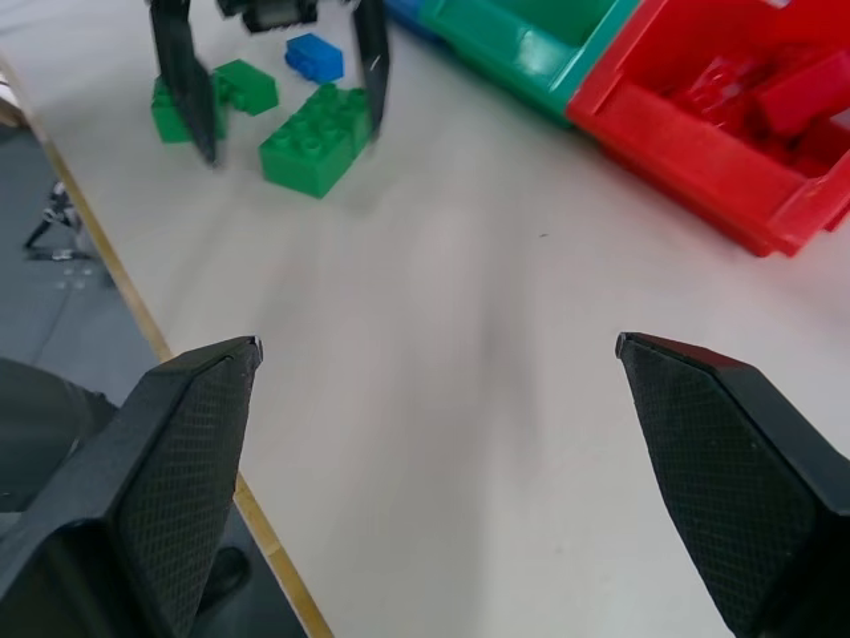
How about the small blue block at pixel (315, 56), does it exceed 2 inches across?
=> No.
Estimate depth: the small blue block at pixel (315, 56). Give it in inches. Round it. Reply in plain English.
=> Its depth is about 12 inches.
